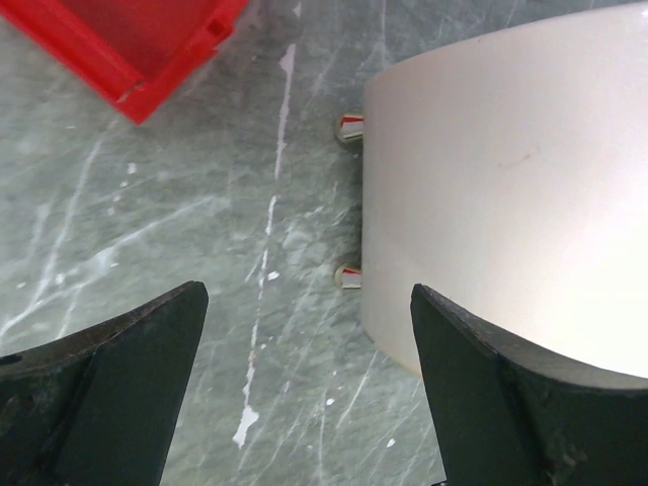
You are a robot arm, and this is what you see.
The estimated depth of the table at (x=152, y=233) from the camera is 270 mm.
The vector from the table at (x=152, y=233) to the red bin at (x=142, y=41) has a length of 122 mm.
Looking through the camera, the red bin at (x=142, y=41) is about 244 mm away.
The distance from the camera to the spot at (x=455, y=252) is 192 mm.
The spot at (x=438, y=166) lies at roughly 193 mm from the camera.
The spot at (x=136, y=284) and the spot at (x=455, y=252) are 209 mm apart.
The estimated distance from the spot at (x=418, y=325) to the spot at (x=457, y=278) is 61 mm.
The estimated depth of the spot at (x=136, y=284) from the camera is 271 mm.
